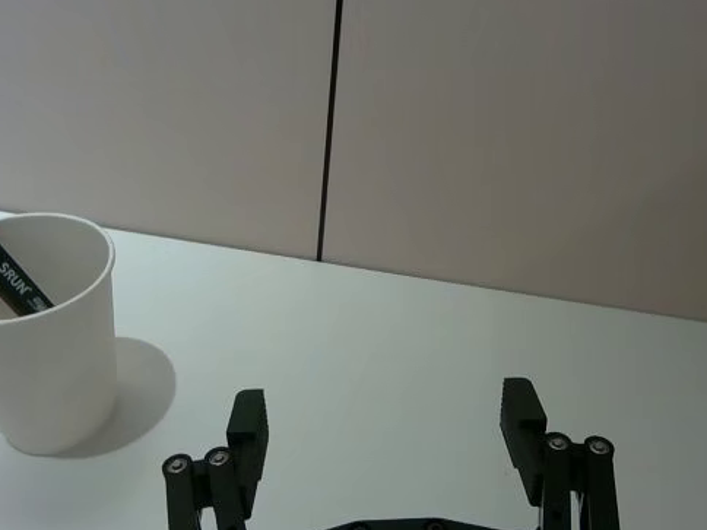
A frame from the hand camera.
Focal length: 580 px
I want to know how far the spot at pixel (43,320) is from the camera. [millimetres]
262 mm
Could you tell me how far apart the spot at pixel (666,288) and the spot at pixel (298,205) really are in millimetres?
304 mm
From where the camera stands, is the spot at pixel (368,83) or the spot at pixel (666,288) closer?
the spot at pixel (368,83)
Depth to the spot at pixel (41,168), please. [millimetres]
473 mm
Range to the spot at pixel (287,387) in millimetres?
386 mm
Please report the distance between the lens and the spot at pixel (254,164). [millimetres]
442 mm
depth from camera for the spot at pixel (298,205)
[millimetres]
459 mm
